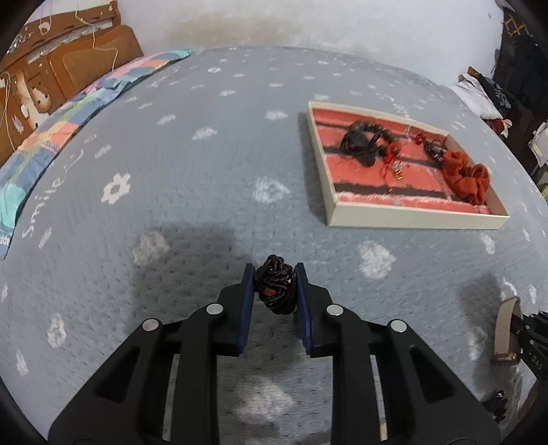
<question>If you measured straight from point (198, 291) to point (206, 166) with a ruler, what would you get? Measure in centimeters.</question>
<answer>15.9 cm</answer>
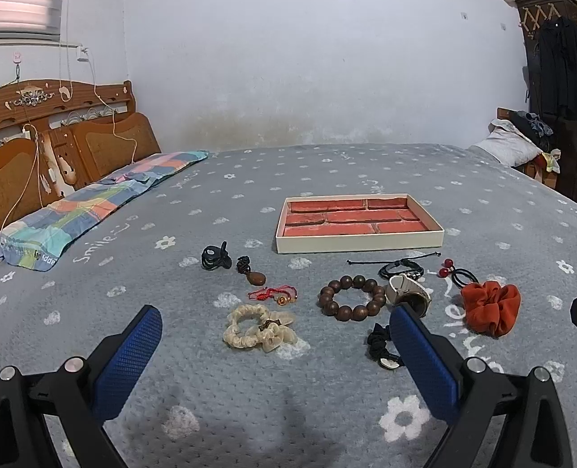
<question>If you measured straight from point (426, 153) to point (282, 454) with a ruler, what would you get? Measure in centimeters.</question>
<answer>156.7 cm</answer>
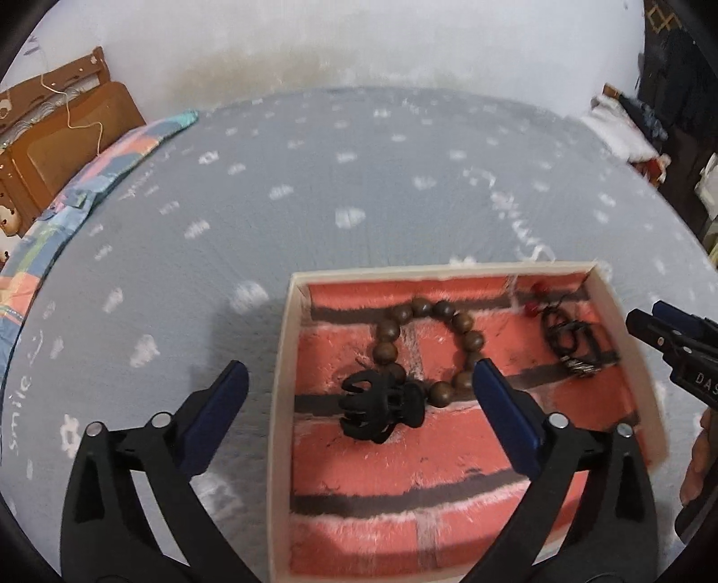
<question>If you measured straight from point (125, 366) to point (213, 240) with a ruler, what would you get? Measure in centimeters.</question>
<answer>19.5 cm</answer>
